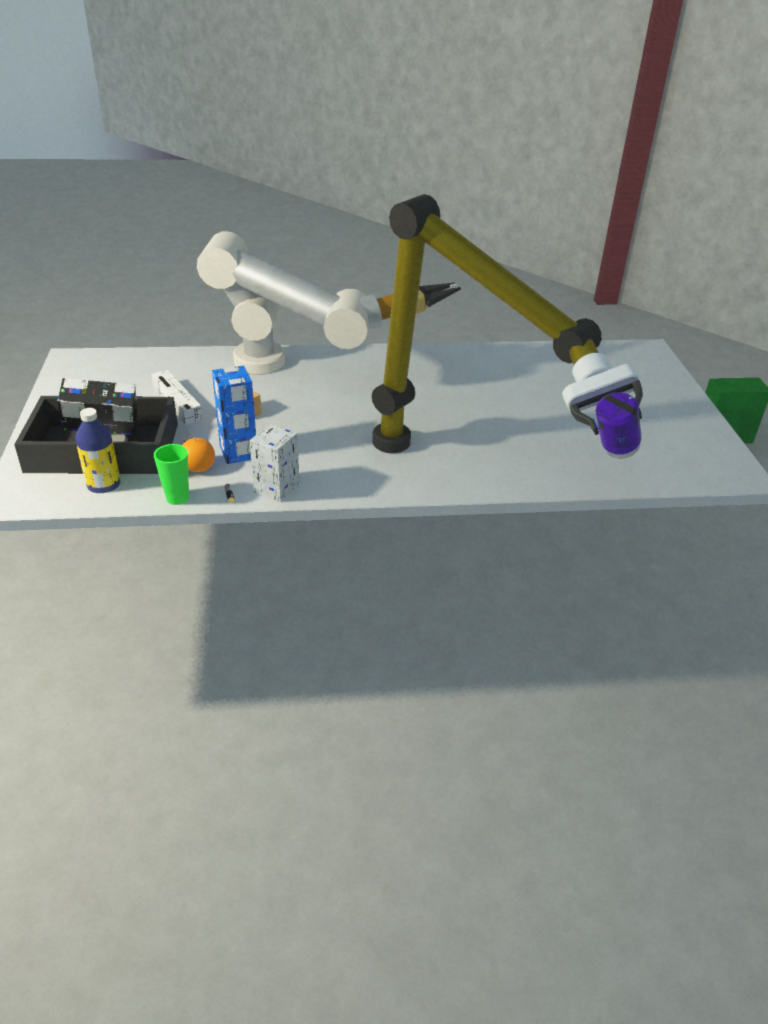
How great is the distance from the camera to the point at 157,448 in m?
1.77

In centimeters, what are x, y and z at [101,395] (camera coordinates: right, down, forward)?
(-60.3, -24.9, 179.4)

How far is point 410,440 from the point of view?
1.92m

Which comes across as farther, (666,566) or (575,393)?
(666,566)

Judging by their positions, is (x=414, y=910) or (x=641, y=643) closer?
(x=414, y=910)

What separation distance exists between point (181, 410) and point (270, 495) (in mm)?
372

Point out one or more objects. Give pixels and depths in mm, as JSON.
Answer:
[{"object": "box", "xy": [180, 394], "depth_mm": 2000}, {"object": "cup", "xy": [173, 472], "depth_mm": 1673}]

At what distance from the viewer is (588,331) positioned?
1615 millimetres

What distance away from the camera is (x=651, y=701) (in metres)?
2.17

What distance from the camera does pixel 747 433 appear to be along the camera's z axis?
311.7cm

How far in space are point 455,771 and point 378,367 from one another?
1.04 meters

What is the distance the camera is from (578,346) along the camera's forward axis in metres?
1.60

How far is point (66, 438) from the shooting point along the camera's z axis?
190.6cm

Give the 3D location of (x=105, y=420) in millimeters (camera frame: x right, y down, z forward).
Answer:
(-604, -198, 1822)

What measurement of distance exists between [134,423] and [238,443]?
24.1 cm

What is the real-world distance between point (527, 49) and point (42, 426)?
10.116ft

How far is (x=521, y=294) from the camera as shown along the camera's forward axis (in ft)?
5.25

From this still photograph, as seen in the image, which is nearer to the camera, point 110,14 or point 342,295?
point 342,295
